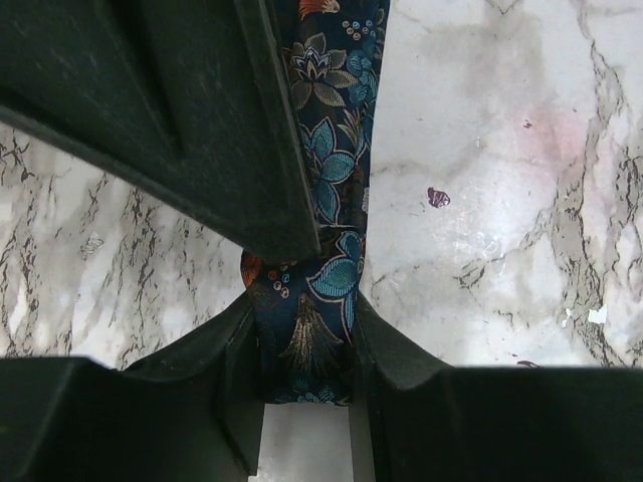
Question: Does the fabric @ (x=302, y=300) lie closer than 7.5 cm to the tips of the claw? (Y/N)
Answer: Y

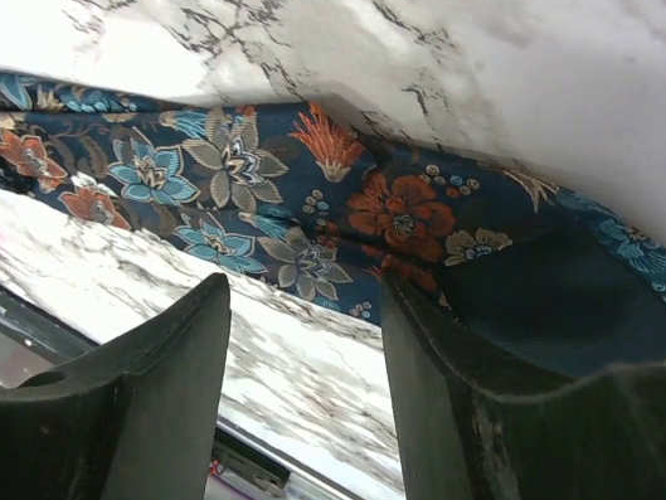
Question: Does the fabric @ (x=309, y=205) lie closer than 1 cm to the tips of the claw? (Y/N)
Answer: N

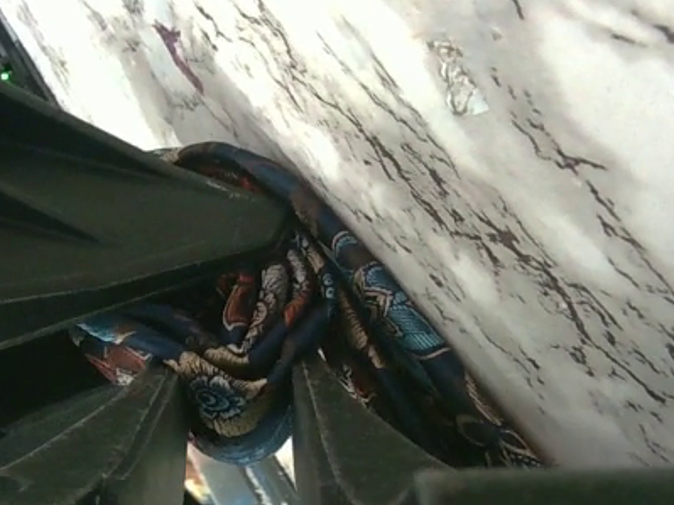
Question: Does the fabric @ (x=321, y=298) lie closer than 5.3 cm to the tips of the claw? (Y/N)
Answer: Y

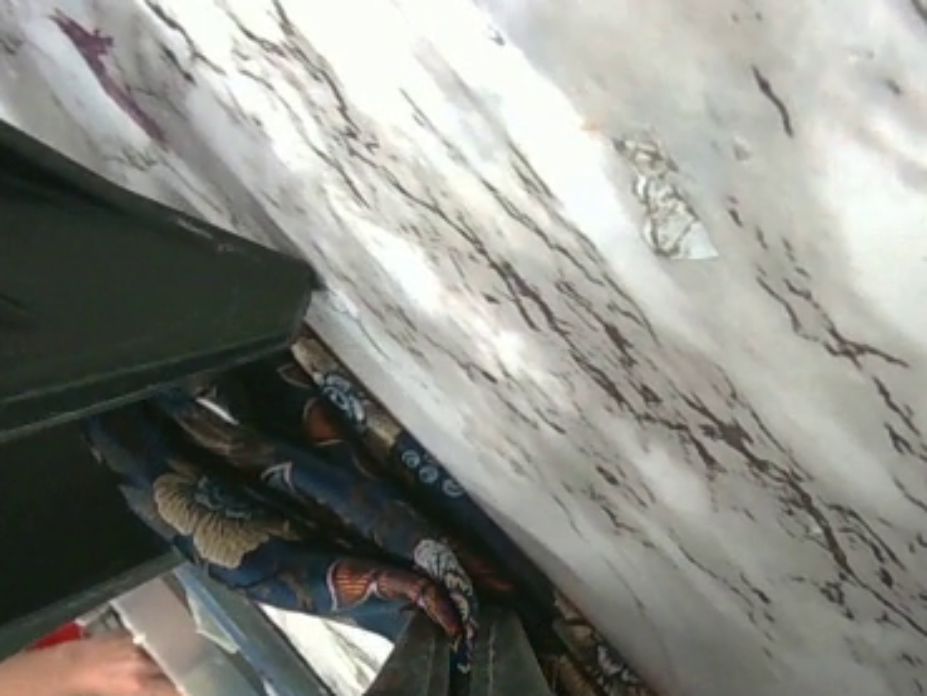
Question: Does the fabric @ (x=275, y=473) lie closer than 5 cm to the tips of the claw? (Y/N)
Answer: Y

